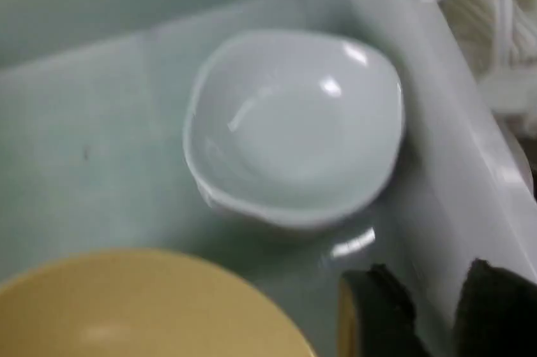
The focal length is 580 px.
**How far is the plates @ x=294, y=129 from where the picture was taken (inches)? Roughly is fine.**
~14 in

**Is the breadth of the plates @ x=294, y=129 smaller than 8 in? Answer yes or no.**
Yes

